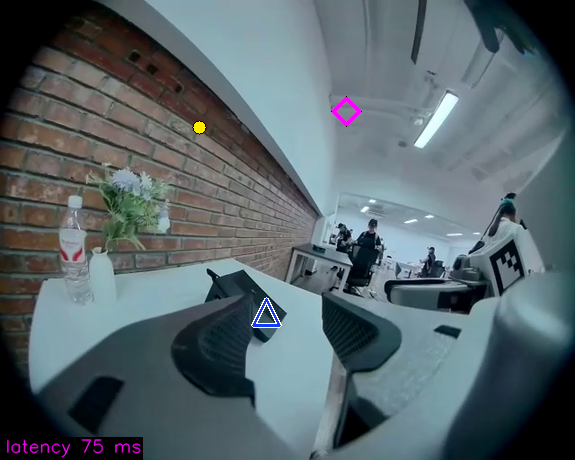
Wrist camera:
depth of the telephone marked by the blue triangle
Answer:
0.32 metres
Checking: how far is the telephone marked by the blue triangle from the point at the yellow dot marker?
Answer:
0.66 metres
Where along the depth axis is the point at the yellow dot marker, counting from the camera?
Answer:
0.39 metres
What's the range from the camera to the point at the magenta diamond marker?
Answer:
1.51 metres
